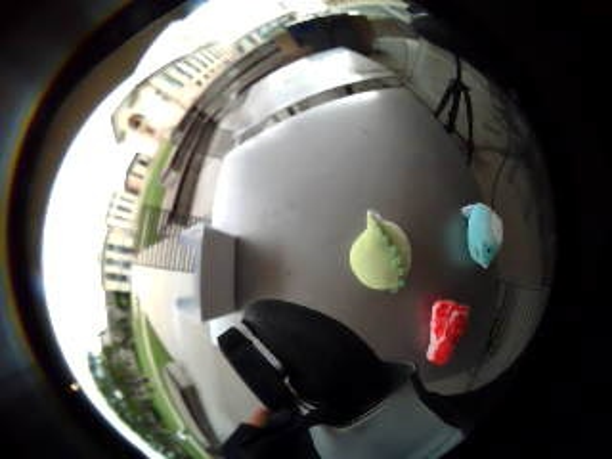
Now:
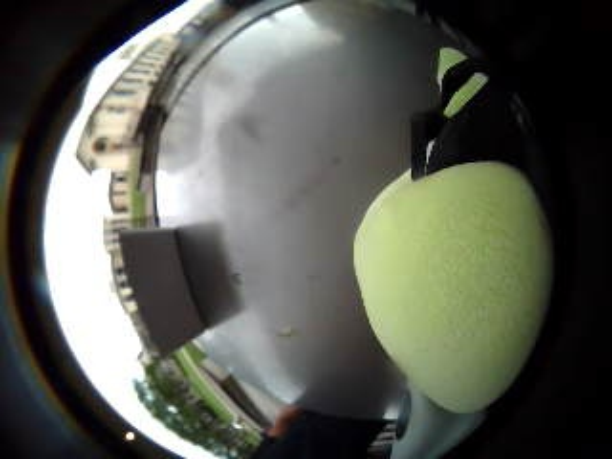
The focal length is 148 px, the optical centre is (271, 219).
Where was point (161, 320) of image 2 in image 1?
[209, 293]
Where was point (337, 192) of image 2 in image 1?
[343, 235]
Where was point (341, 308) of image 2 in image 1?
[339, 282]
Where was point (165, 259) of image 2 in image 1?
[223, 252]
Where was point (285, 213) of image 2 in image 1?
[322, 240]
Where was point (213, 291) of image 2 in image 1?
[259, 278]
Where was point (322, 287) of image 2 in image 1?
[332, 272]
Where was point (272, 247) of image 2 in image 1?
[312, 253]
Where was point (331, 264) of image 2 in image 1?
[337, 262]
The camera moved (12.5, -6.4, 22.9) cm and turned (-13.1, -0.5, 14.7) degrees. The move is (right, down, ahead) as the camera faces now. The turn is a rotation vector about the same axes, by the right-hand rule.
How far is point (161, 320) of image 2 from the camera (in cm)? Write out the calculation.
Same point in image 1: (209, 293)
Lens distortion: too large to triangulate
Depth ~ 26.4 cm
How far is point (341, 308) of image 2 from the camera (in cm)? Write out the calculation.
Same point in image 1: (339, 282)
Lens distortion: too large to triangulate
Depth ~ 13.3 cm
